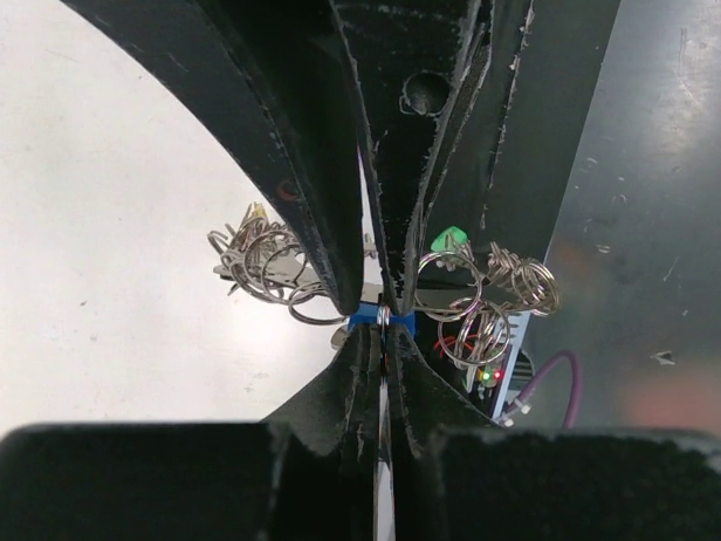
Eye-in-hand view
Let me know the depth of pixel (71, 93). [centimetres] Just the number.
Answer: 38.8
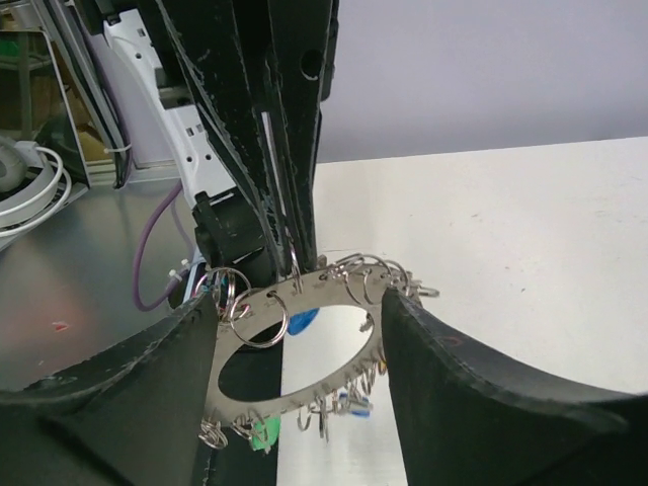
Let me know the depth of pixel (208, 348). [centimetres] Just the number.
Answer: 12.7
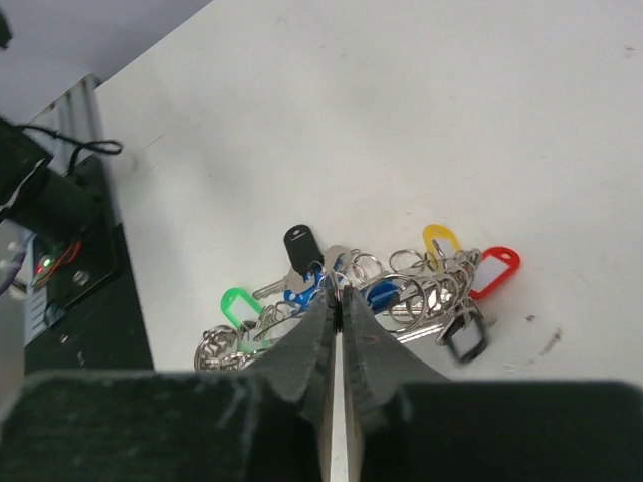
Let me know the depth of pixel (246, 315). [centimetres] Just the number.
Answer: 31.4
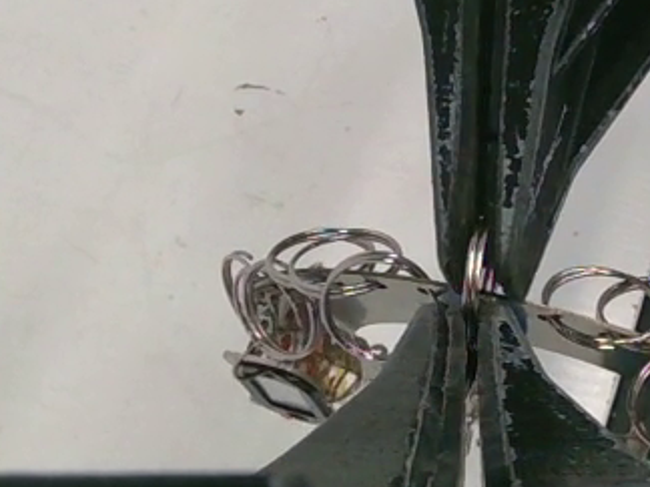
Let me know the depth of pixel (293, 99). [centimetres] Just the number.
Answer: 47.3
